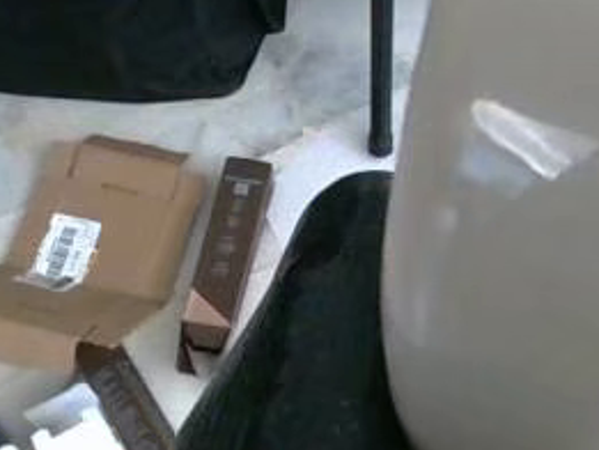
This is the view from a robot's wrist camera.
Depth check: which is nearer the camera, point x=1, y=320 or point x=60, y=102?
Answer: point x=1, y=320
Please tell me whether point x=198, y=412 or point x=40, y=207 is farther from the camera.
Answer: point x=40, y=207
I want to know how far point x=113, y=166 is from the camera. Use centimetres.
Answer: 89.2 cm
From the camera, how far is point x=127, y=40? Use centimetres.
Answer: 83.4 cm
distance point x=198, y=412 and point x=40, y=207
Use centimetres.
Answer: 85.6 cm
Could you tell me how far apart point x=1, y=320 and point x=53, y=122 really are? Use centimetres.
Answer: 25.4 cm
